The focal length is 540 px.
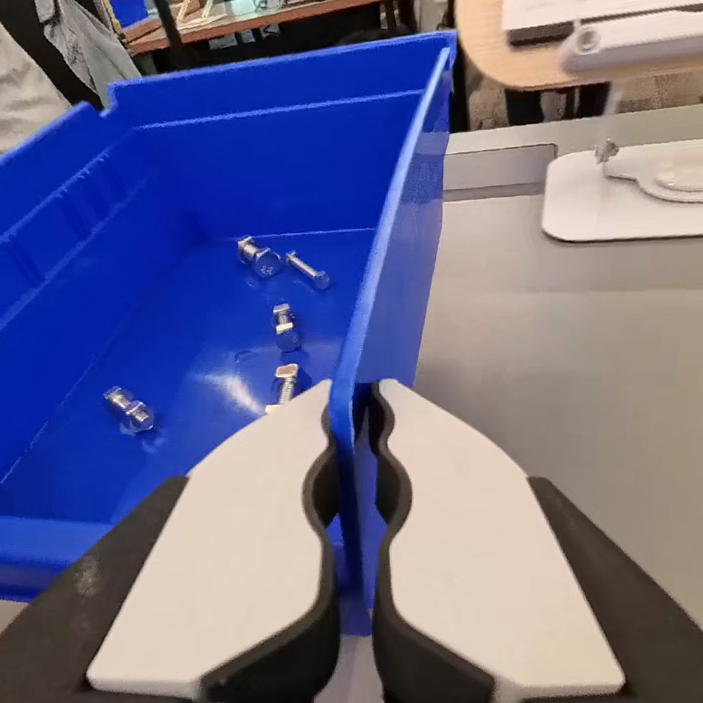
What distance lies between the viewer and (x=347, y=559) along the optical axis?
12.9cm

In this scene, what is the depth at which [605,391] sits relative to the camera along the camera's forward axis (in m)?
0.293

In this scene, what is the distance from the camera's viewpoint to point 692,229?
394mm

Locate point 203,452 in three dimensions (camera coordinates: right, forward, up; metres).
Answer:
(-0.066, 0.238, -0.047)

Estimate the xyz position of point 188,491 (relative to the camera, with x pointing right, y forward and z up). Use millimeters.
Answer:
(-28, 89, -24)

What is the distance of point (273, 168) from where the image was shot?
1.183 ft

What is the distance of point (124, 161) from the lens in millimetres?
353

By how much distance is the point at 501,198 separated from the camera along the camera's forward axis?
507 mm

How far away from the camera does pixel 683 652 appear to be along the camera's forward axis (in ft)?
0.201

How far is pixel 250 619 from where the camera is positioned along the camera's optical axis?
0.066 meters

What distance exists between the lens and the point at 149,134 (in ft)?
1.194

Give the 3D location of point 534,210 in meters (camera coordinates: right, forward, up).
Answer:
(0.155, 0.476, 0.114)
